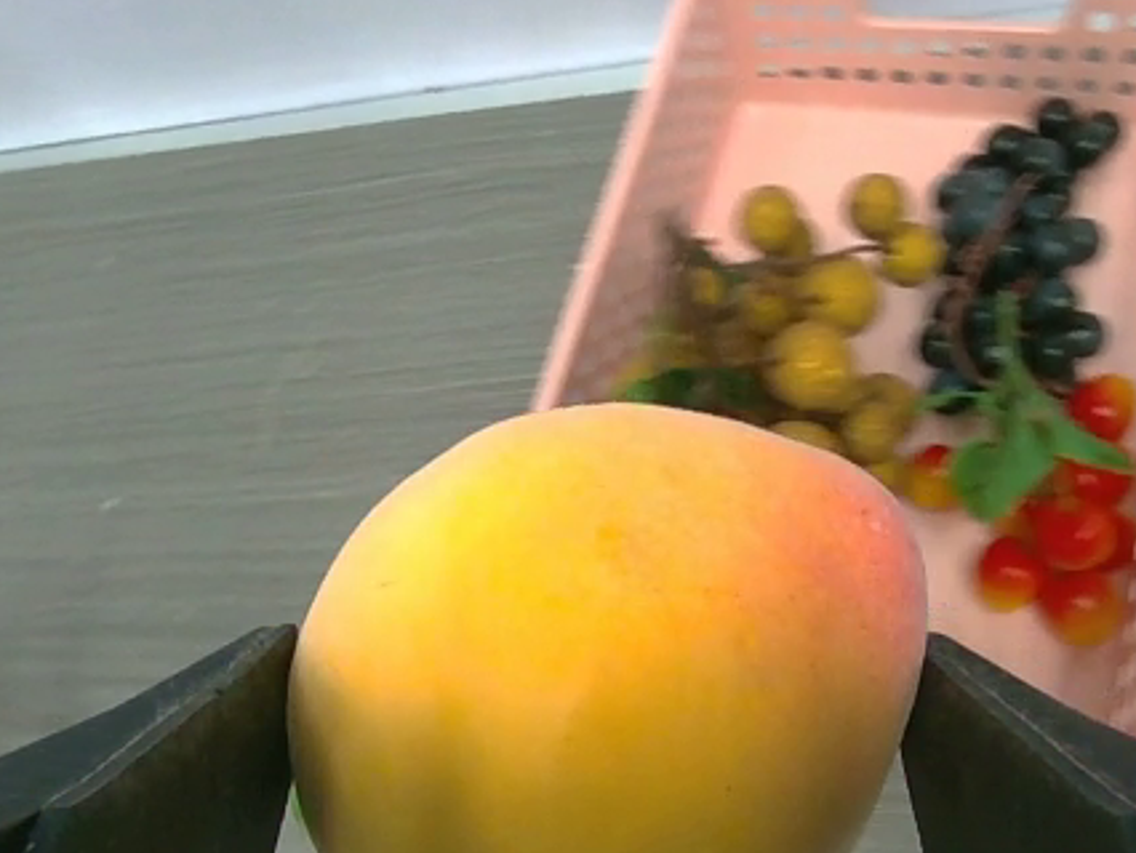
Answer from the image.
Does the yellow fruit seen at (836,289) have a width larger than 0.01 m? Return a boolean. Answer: True
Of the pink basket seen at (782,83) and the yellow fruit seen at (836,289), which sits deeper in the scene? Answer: pink basket
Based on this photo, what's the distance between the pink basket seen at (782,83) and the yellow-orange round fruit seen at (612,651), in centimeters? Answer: 41.7
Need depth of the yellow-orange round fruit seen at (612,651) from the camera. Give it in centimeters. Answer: 11.0
